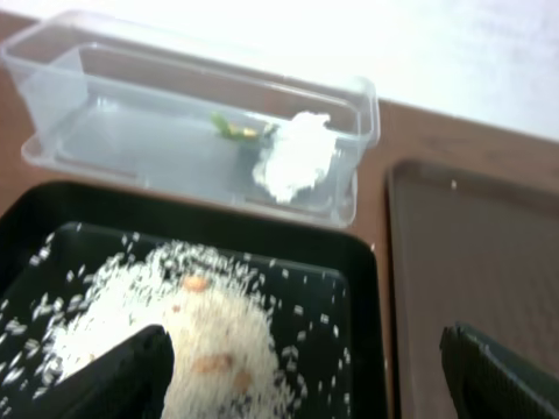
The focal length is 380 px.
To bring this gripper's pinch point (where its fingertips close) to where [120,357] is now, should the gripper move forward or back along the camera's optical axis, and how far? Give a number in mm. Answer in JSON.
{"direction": "back", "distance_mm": 20}

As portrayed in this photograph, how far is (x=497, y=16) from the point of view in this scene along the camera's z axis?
0.49 m

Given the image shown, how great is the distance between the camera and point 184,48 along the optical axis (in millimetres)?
425

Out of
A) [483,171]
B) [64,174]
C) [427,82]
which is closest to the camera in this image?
[64,174]

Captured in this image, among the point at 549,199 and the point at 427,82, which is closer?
the point at 549,199

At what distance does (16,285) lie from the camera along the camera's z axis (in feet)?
0.92

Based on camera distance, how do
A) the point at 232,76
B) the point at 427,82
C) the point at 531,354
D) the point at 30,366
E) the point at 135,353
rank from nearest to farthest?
the point at 135,353 → the point at 30,366 → the point at 531,354 → the point at 232,76 → the point at 427,82

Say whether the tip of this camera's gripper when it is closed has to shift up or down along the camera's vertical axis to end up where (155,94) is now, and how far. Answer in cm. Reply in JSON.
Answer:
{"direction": "up", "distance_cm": 12.5}

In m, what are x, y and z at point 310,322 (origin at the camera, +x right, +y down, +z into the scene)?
(0.024, 0.087, 0.290)

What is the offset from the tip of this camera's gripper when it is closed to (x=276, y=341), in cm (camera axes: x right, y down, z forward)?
(-0.7, 6.2, 18.0)

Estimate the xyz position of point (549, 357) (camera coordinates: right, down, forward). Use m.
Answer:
(0.223, 0.123, 0.296)

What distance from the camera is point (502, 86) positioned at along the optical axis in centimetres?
55.2

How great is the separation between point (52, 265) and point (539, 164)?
2.005 feet

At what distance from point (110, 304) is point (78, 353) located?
38 millimetres

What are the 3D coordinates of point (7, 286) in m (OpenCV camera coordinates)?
(-0.191, 0.055, 0.277)

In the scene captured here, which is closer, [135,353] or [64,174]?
[135,353]

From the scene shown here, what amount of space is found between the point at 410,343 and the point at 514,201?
0.27 metres

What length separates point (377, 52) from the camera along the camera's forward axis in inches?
21.62

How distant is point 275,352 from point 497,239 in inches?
11.02

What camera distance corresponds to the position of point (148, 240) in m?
0.33

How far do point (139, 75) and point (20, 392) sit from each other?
0.34 metres

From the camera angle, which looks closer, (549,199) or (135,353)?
(135,353)

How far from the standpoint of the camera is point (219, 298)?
0.29 meters

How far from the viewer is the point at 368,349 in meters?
0.26

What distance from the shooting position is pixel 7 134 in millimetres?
404

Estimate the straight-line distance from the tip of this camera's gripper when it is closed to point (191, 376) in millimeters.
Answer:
180

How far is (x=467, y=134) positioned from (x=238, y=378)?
0.50m
